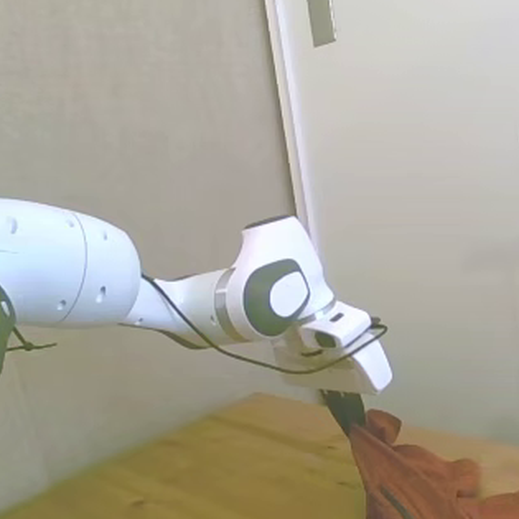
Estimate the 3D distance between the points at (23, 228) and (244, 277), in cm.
27.4
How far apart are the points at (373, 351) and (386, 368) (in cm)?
3.0
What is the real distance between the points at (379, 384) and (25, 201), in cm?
46.5
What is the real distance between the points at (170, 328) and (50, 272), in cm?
27.1
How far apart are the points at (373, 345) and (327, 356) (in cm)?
7.7
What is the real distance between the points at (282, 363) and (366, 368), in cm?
18.2
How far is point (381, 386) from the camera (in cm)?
84.7
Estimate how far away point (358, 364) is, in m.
0.836
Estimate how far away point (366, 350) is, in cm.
83.8
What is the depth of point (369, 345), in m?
0.843
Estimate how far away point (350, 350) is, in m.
0.831
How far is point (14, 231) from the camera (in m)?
0.516
